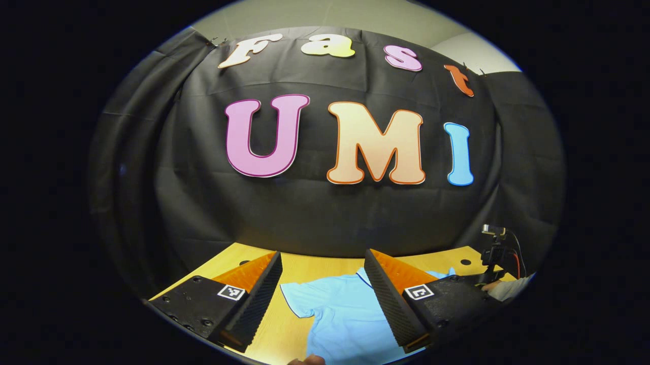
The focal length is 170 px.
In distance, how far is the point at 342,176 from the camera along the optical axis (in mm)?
484

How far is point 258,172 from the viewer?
49.0cm

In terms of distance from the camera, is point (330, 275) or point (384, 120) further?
point (384, 120)

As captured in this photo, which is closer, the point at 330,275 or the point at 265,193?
the point at 330,275

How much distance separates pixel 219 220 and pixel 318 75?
0.735 metres

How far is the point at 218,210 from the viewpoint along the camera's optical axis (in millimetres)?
524

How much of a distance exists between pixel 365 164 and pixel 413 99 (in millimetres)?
364

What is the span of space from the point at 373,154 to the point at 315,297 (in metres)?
0.490

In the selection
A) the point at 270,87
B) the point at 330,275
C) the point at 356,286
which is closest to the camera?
the point at 356,286

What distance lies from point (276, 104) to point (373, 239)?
24.15 inches

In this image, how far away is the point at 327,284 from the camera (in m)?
0.376

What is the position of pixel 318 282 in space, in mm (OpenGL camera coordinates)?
(-20, -317, -386)

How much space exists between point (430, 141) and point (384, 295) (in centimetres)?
57.2

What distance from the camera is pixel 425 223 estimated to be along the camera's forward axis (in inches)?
19.54

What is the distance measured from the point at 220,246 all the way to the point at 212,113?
0.627 meters

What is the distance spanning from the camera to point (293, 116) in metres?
0.459

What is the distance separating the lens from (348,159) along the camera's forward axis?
1.568 feet

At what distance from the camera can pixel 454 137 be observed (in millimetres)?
452

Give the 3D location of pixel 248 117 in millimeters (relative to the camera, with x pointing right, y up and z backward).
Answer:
(-263, 262, -469)

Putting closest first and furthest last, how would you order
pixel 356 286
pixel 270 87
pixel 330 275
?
pixel 356 286
pixel 330 275
pixel 270 87

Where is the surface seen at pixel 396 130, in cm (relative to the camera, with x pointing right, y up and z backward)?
(23.4, 20.2, -46.6)

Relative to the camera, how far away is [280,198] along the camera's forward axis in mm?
505

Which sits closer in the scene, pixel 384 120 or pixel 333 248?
pixel 384 120
